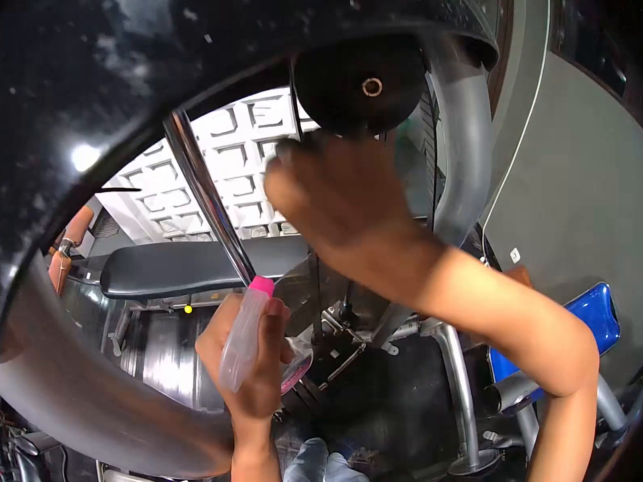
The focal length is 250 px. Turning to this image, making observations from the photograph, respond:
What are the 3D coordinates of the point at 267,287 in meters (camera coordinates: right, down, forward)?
(-0.040, 0.035, 0.179)

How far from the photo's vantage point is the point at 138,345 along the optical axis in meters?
1.176

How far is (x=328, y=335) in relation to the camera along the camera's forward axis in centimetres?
73.2

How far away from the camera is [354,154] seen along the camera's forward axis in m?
0.124

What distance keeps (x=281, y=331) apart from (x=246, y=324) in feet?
0.080

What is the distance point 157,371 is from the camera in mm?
1074

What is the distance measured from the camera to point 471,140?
309 mm

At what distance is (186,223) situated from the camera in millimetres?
1437

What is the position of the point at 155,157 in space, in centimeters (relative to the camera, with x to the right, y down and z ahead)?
(-85.7, -45.1, 102.2)

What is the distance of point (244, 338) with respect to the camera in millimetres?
154

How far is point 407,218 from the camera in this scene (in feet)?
0.445

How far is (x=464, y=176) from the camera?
355mm

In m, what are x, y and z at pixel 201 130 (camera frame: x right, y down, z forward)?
(-0.538, -0.518, 0.960)
